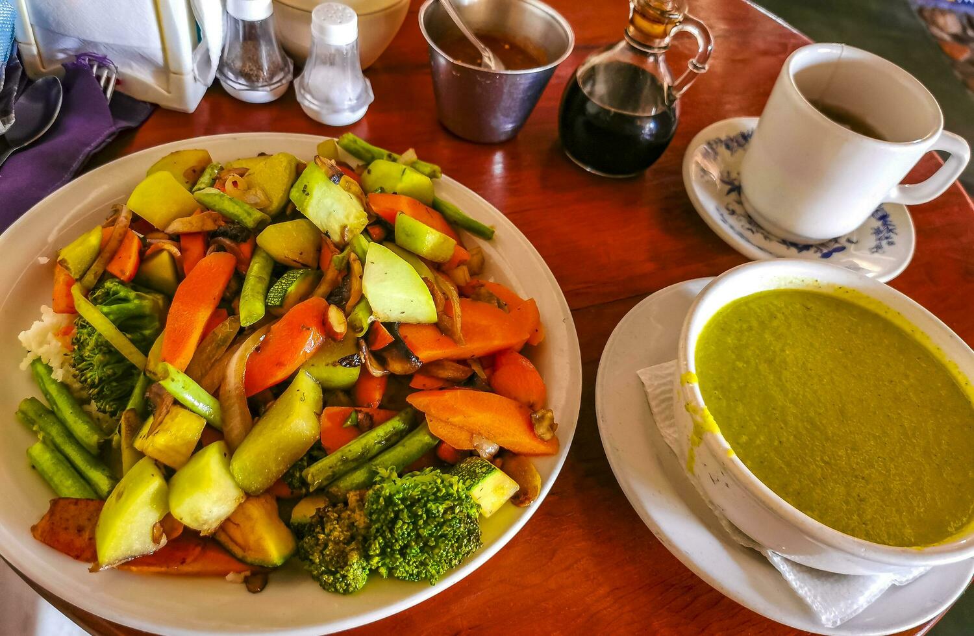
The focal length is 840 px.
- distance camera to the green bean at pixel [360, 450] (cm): 36.2
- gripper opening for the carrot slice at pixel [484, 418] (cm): 2.7
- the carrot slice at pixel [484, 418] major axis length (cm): 6.8
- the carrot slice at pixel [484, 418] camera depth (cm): 37.2
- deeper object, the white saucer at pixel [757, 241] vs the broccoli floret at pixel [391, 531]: white saucer
